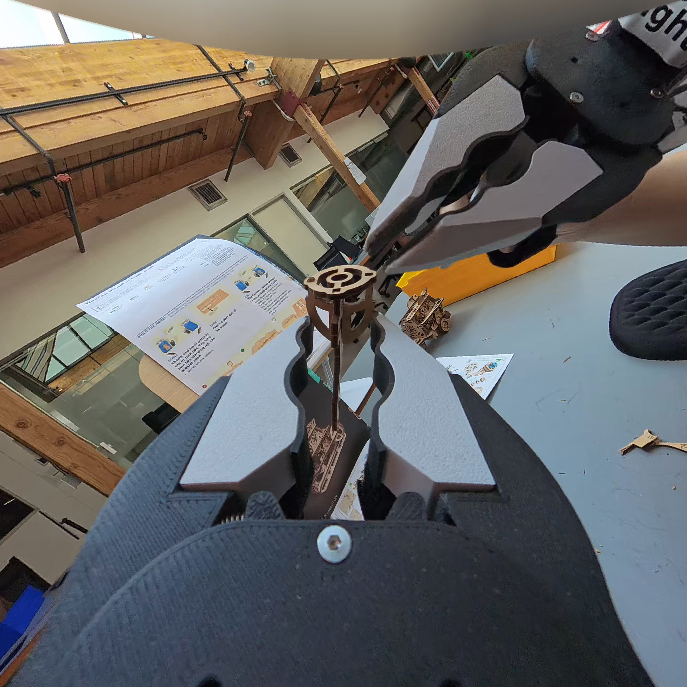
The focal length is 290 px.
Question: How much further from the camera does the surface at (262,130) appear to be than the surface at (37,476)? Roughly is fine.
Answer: 5 feet

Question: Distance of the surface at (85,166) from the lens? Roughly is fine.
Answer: 10 feet

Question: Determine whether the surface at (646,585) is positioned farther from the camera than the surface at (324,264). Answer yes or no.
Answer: No

